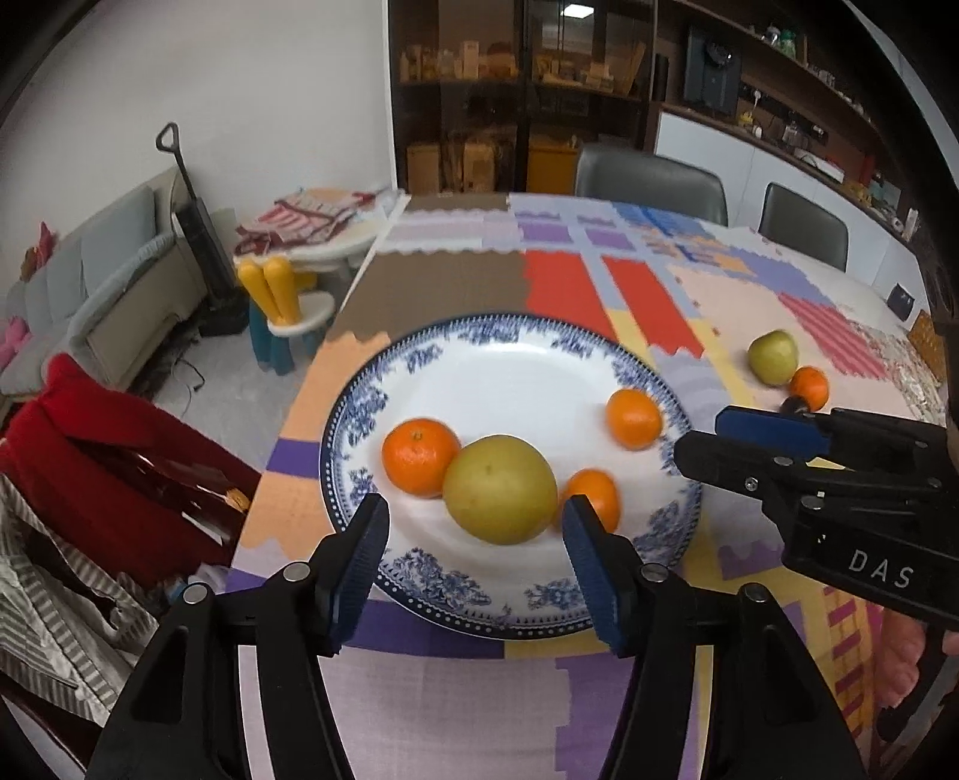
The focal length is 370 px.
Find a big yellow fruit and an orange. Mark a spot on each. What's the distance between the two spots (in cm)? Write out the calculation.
Big yellow fruit: at (497, 486), depth ≈ 14.4 cm
Orange: at (421, 448), depth ≈ 17.0 cm
Offset in the image plane ≈ 3.6 cm
Depth offset = 17.0 - 14.4 = 2.6 cm
Distance = sqrt(offset in the image plane^2 + depth offset^2) = sqrt(3.6^2 + 2.6^2) = 4.4 cm
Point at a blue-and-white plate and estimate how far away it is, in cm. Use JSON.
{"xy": [537, 380], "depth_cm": 24.3}
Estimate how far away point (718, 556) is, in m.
0.16
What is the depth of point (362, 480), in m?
0.18
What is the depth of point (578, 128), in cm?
102.1
